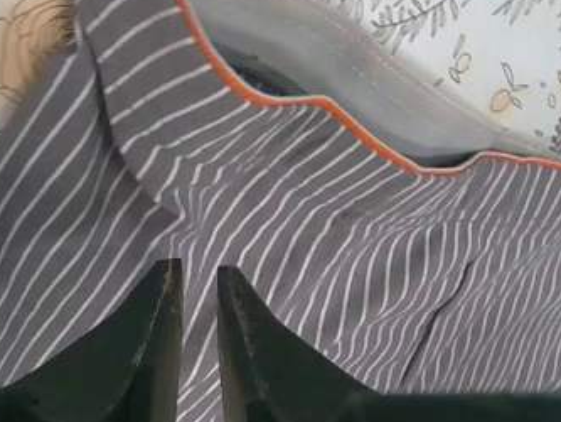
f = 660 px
Need the farther of pixel (430,294) and pixel (209,264) from the camera. Pixel (430,294).
Need the farther of pixel (541,196) and pixel (14,228) from the camera. Pixel (541,196).
Need the farther of pixel (176,277) and pixel (46,372) from the camera. Pixel (176,277).
Camera-to-pixel (241,107) range, in millimetres? Approx. 150 mm.
Next, the distance between pixel (241,107) and pixel (541,196). Measure in millimetres. Approx. 148 mm.
How much is the distance from pixel (209,264) to pixel (176,277), in millimetres? Approx. 46 mm.
For the log: distance between pixel (430,294) and pixel (14,228), in millimetres? Approx. 162 mm.
